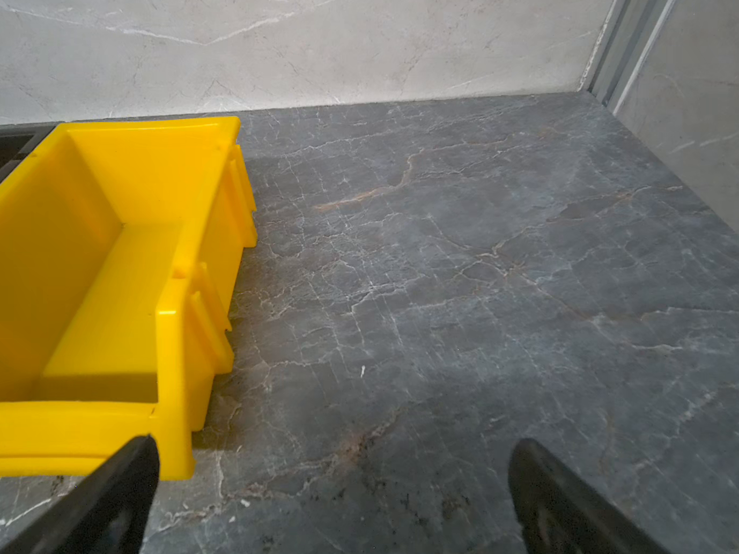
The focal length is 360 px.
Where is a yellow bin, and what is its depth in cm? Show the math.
Position in the image: (47, 338)
Edge pixels: (62, 124), (63, 473)
Apparent span = sqrt((63 - 62)^2 + (473 - 124)^2) = 349 px
True span: about 18.6 cm
Depth = focal length * true span / apparent span = 360 * 18.6 / 349 = 19.2 cm
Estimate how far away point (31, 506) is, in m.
0.16
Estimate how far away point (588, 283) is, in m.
0.23
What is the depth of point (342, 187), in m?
0.30
